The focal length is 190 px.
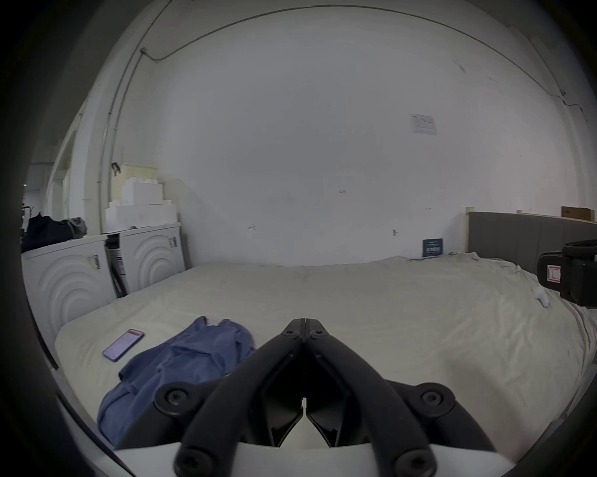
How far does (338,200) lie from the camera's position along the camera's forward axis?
46.21 inches

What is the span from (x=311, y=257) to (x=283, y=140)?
82.8 centimetres

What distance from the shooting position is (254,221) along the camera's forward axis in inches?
50.60

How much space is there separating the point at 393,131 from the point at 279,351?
1417mm

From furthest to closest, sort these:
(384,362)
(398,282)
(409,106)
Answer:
(409,106), (398,282), (384,362)

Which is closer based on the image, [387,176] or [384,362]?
[384,362]

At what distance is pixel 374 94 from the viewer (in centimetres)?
101.3

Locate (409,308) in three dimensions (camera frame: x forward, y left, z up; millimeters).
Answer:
(516, -366, -231)

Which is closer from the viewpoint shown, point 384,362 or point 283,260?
point 384,362

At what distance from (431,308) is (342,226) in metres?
0.789

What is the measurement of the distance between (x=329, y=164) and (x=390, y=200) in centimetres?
47.1

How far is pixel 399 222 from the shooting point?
1.125 m

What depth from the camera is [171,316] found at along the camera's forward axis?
0.536m

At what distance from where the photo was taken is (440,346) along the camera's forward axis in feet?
1.027

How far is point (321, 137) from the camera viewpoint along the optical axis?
1130 mm

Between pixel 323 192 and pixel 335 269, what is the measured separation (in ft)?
1.653

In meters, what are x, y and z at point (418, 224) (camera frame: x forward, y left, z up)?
(1.103, -0.824, 0.100)

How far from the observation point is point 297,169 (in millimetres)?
1189

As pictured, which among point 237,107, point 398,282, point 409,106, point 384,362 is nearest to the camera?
point 384,362

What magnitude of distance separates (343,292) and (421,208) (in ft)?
2.856

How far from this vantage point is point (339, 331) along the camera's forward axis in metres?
0.464

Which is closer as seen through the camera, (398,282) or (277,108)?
(398,282)

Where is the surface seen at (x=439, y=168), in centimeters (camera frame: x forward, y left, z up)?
(101.7, -100.6, 50.7)
